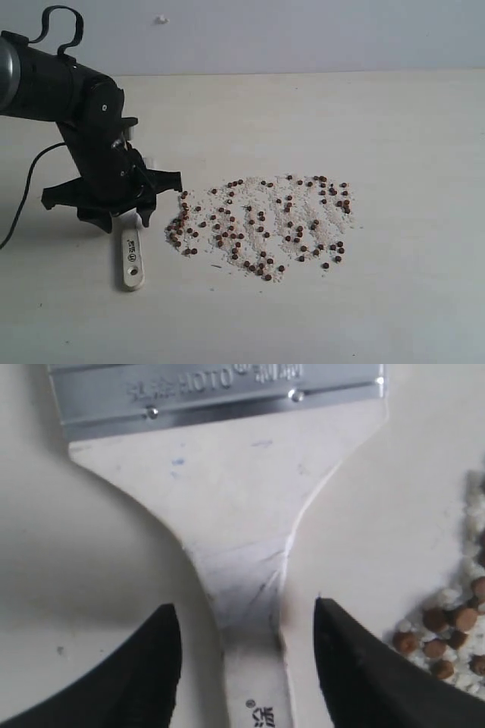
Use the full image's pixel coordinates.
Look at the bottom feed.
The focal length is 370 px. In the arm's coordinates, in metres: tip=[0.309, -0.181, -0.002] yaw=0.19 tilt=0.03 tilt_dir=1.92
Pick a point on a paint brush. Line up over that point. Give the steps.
Paint brush: at (227, 500)
Where the gripper would land: (246, 624)
Error right in the image ≈ -0.006 m
Error up in the image ≈ 0.041 m
Image right, in the arm's axes = (cos(yaw), sin(yaw)) = (cos(0.19), sin(0.19)) = (0.982, 0.189)
Image up, in the arm's axes = (-sin(yaw), cos(yaw)) = (-0.189, 0.982)
Move = error right × image right + error up × image up = -0.006 × (0.982, 0.189) + 0.041 × (-0.189, 0.982) = (-0.014, 0.039) m
Goal = tip + move = (0.309, -0.181) + (-0.014, 0.039) = (0.295, -0.142) m
Length of the move = √((-0.014)² + 0.039²) = 0.041 m
Lined up to begin with (within 0.02 m)? 0.041 ≥ 0.02, so no
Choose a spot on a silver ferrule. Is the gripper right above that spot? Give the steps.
Silver ferrule: at (219, 395)
Where the gripper would land: (246, 624)
Error right in the image ≈ -0.009 m
Error up in the image ≈ 0.071 m
Image right, in the arm's axes = (cos(yaw), sin(yaw)) = (cos(0.19), sin(0.19)) = (0.982, 0.189)
Image up, in the arm's axes = (-sin(yaw), cos(yaw)) = (-0.189, 0.982)
Move = error right × image right + error up × image up = -0.009 × (0.982, 0.189) + 0.071 × (-0.189, 0.982) = (-0.022, 0.068) m
Goal = tip + move = (0.309, -0.181) + (-0.022, 0.068) = (0.287, -0.113) m
Length of the move = √((-0.022)² + 0.068²) = 0.071 m
Lined up (within 0.02 m)? 0.071 ≥ 0.02, so no
